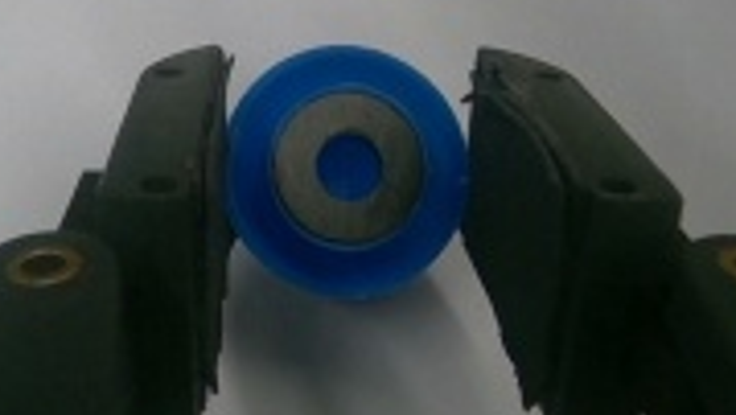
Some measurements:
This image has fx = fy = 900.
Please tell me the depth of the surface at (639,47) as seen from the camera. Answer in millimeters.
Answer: 140
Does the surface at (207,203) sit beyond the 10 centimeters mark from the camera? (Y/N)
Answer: N
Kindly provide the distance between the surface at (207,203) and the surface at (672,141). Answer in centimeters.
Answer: 7.9
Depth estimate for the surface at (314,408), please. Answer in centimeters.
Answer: 11.4
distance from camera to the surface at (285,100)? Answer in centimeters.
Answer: 9.4
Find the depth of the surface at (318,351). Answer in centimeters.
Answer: 11.7
